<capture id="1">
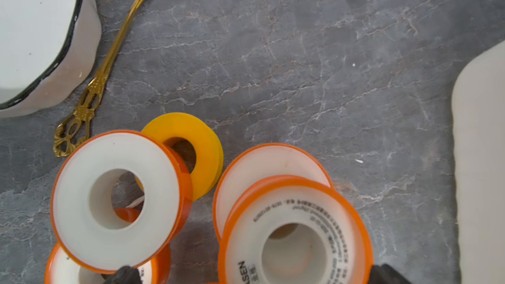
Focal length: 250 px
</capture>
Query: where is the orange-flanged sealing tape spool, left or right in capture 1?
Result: left
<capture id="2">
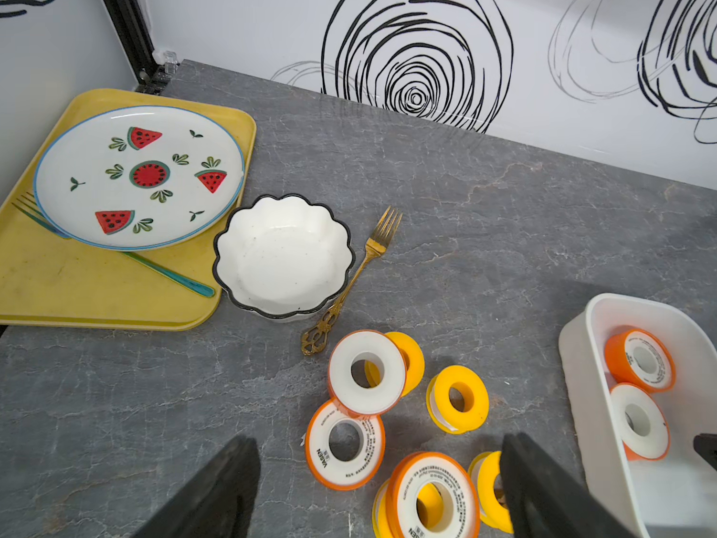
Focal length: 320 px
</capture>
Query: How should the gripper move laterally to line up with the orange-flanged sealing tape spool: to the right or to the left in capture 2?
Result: right
